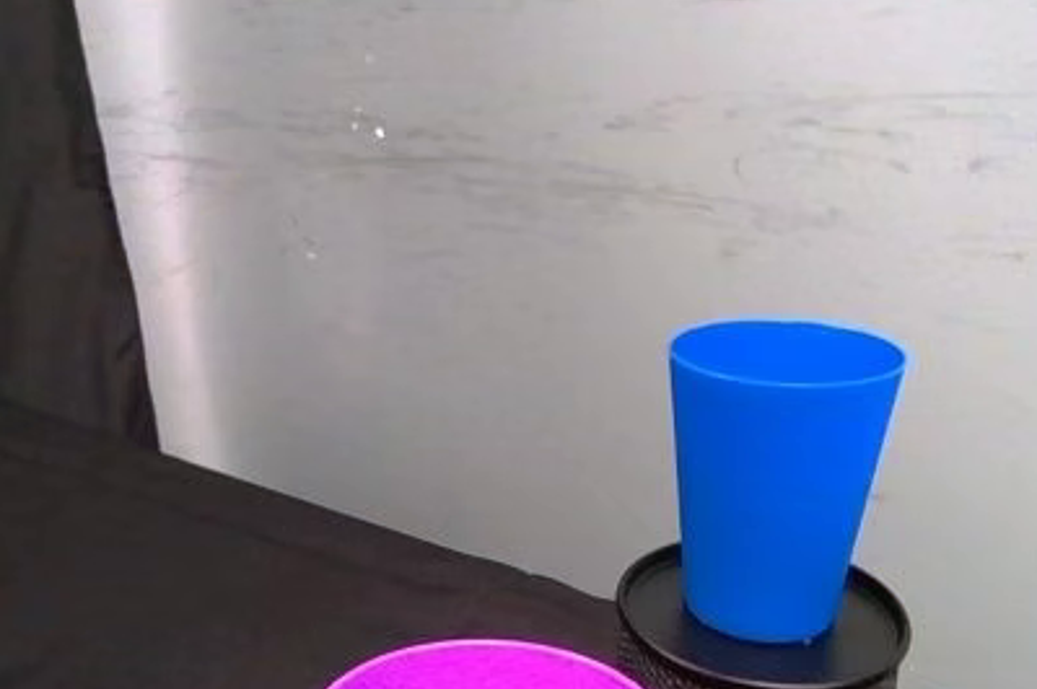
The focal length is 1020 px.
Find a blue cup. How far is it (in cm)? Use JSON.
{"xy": [779, 402], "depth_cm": 25.9}
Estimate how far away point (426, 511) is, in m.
0.96
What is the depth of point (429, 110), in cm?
81.5
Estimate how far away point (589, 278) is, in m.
0.77
